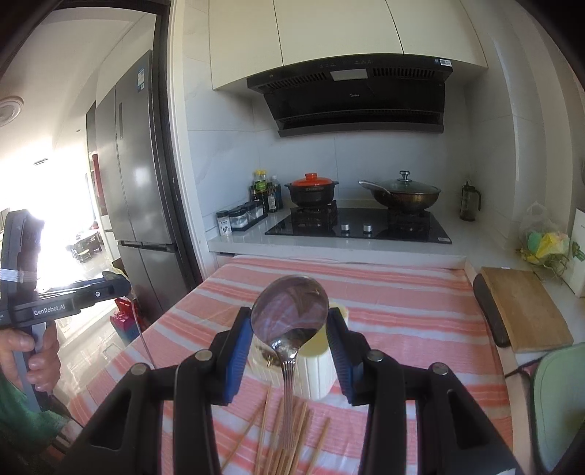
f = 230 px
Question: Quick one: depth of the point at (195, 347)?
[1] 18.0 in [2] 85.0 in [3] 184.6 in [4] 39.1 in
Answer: 1

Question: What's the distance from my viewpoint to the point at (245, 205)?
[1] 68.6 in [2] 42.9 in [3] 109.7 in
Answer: 2

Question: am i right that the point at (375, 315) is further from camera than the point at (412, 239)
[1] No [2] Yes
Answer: 1

